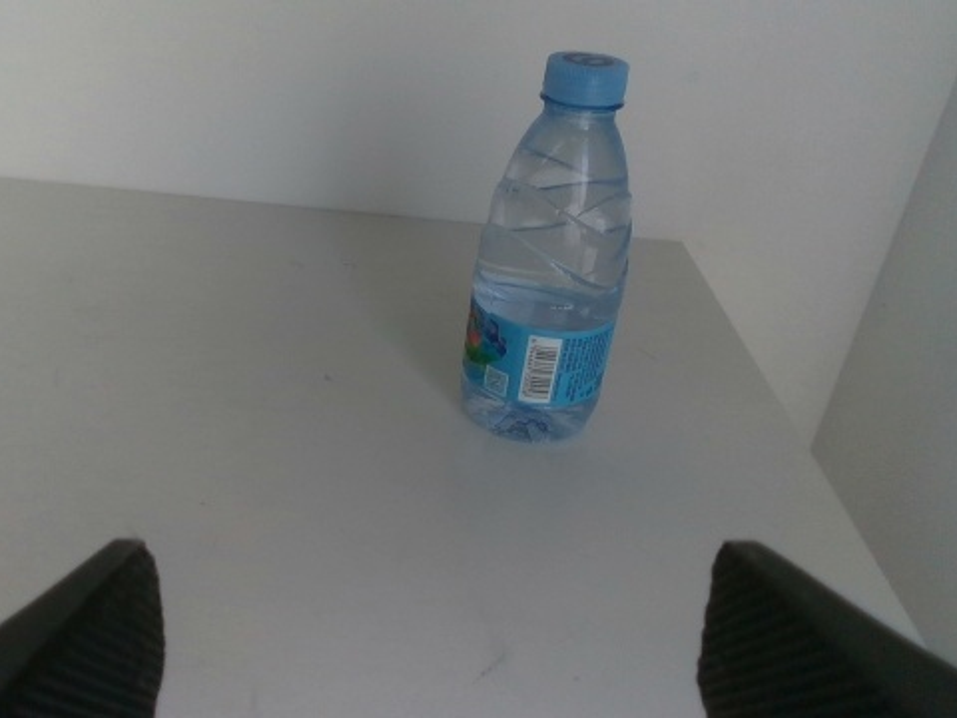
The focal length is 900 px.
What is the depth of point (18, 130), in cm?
61.3
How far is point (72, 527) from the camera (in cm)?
34.6
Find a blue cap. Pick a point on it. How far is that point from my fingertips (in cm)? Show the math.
Where the fingertips would meet: pixel (440, 597), depth ≈ 11.9 cm
Blue cap: pixel (583, 82), depth ≈ 34.5 cm
Forward = object depth − fingertip depth = 34.5 − 11.9 = 22.6 cm
Right of the fingertips ≈ 6.7 cm
Down from the fingertips ≈ -13.6 cm
Straight-line distance = √(forward² + right² + down²) = √(22.6² + 6.7² + (-13.6)²) = 27.2 cm
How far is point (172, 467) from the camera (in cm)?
38.2
